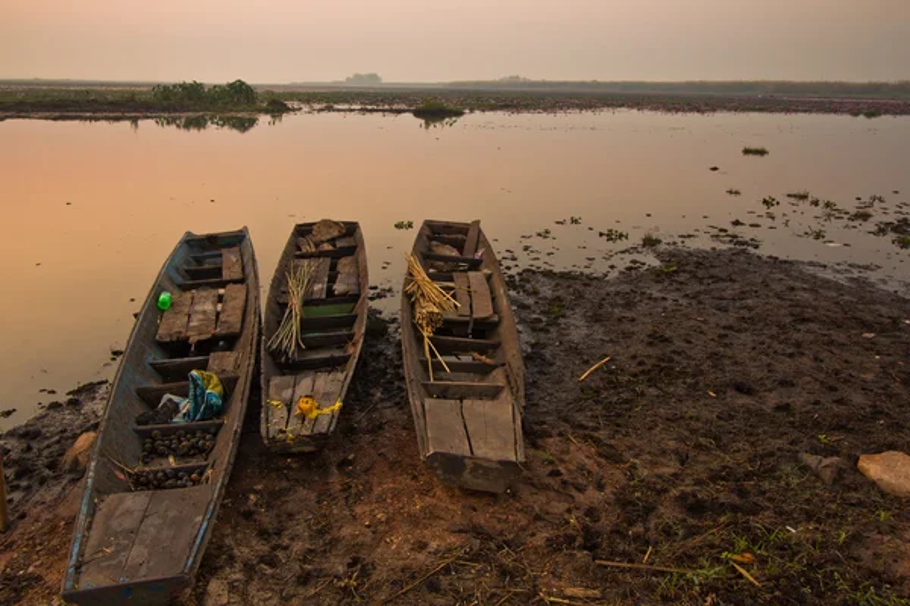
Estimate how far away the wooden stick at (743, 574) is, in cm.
460.2
